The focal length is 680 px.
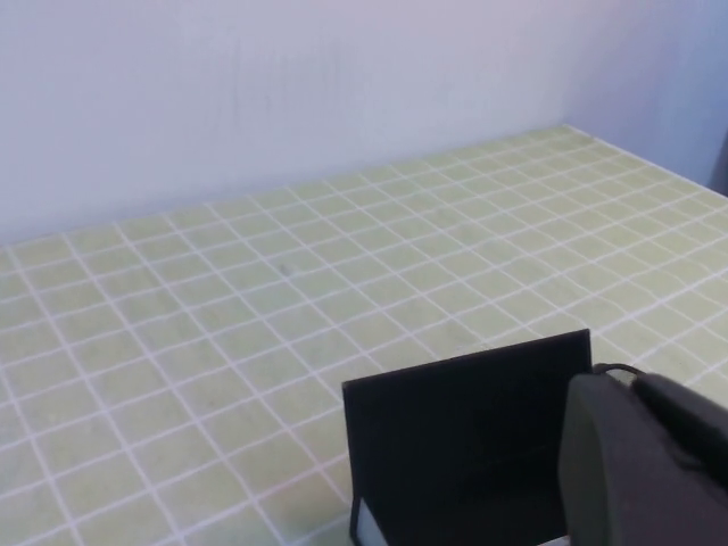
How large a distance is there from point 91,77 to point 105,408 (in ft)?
0.982

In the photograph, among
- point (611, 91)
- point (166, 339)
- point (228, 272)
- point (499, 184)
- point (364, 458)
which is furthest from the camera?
point (611, 91)

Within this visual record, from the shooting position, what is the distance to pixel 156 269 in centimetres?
63.5

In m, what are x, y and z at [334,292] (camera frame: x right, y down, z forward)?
(-0.022, 0.010, 0.609)

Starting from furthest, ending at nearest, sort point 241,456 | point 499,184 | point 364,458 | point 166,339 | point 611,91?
1. point 611,91
2. point 499,184
3. point 166,339
4. point 241,456
5. point 364,458

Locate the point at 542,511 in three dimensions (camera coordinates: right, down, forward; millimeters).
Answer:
(107, 134, 404)

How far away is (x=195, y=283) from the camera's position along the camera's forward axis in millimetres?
617

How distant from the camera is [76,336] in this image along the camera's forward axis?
55.2cm

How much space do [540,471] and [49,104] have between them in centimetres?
50.2

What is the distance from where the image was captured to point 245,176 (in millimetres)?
760

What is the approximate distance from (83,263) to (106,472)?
25.0cm

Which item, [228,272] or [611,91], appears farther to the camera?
[611,91]

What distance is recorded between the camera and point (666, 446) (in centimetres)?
7.4

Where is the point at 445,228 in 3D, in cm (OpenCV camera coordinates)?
(9.0, -5.6, 71.5)

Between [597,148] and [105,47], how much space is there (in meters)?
0.623

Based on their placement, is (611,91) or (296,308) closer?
(296,308)

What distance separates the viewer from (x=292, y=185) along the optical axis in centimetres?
78.8

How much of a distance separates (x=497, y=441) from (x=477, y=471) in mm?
22

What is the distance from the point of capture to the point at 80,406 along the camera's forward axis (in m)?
0.498

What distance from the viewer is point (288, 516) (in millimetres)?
410

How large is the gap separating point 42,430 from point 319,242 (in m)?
0.305

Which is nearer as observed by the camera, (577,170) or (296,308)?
(296,308)

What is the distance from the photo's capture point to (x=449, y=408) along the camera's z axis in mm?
400
